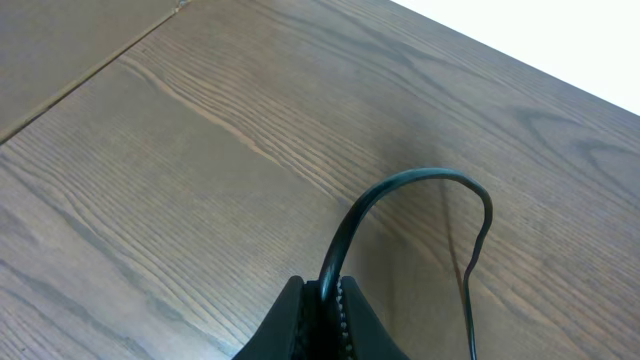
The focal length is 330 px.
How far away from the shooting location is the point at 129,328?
1.029 feet

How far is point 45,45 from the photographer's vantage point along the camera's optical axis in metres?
0.389

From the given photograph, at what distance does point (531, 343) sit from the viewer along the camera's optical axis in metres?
0.322

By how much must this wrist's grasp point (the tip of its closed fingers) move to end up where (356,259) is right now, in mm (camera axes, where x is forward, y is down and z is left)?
(256, 52, -38)

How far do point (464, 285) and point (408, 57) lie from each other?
1.079 ft

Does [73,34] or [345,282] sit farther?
[73,34]

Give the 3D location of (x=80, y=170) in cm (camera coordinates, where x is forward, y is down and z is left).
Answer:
(38.3, -1.2, 28.8)

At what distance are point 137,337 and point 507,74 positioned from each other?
1.886 ft

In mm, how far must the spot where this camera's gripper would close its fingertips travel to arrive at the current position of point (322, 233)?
269

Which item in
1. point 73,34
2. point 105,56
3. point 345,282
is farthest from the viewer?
point 105,56

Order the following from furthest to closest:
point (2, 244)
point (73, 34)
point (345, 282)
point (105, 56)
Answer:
point (105, 56) → point (73, 34) → point (2, 244) → point (345, 282)

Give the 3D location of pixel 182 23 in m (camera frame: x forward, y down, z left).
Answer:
(0.497, -0.242, 0.215)

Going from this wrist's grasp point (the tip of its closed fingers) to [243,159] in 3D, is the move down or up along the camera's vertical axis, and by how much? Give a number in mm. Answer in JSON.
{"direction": "up", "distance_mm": 59}

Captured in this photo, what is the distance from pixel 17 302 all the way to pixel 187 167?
0.208 meters

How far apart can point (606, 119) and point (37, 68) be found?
0.751 meters

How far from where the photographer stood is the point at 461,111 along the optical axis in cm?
44.5

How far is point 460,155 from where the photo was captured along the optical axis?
41.5cm

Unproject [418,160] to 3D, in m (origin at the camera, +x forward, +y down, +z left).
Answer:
(0.409, -0.025, -0.121)

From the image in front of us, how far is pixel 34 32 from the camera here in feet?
1.227

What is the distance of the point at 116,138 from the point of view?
40.4 centimetres

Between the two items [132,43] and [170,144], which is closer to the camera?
[170,144]

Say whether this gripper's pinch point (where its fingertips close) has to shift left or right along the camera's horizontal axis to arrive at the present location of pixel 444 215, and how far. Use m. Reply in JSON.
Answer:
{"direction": "right", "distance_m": 0.143}

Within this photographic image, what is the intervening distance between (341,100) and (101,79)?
331 millimetres

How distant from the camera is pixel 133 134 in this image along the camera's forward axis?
1.337ft

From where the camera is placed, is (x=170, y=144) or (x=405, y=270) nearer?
(x=405, y=270)

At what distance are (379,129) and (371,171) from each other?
6.4cm

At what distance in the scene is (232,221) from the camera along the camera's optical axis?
0.364 m
